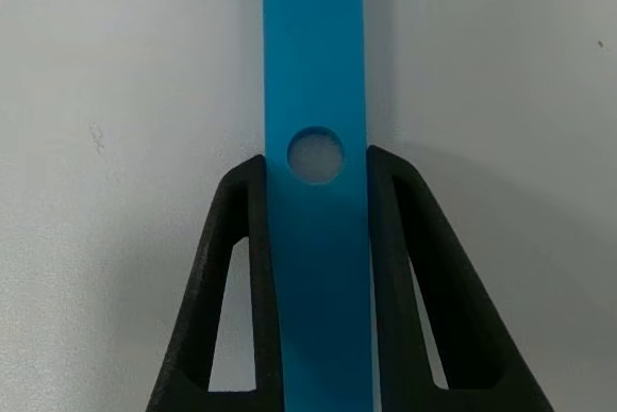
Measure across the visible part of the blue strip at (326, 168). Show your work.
Actual size ~ 1.7 cm
Edges: (268, 170), (364, 167)
Apparent size = sqrt((364 - 268)**2 + (170 - 167)**2) = 96 px
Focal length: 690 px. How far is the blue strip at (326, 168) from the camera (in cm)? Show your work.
Depth = focal length * actual size / apparent size = 690 * 1.7 / 96 = 12.2 cm
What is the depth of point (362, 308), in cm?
11.8
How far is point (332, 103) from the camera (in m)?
0.122
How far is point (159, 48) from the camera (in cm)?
13.3
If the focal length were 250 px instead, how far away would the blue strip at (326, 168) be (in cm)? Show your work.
Depth = focal length * actual size / apparent size = 250 * 1.7 / 96 = 4.4 cm
